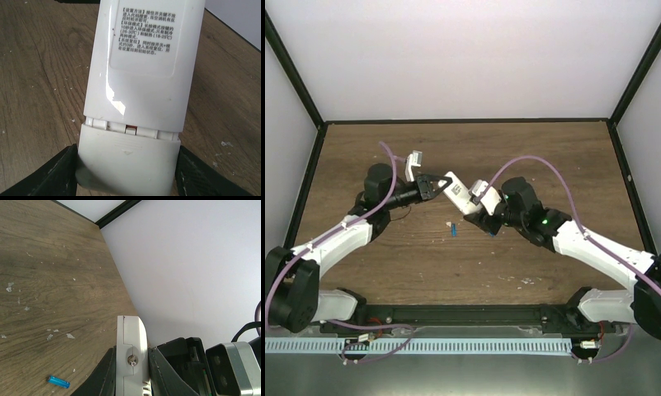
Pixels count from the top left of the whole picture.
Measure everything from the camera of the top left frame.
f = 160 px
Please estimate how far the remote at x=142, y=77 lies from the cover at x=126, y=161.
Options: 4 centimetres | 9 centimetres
4 centimetres
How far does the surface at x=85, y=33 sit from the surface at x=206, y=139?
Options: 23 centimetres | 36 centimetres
36 centimetres
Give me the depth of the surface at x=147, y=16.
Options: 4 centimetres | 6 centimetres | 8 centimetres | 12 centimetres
8 centimetres
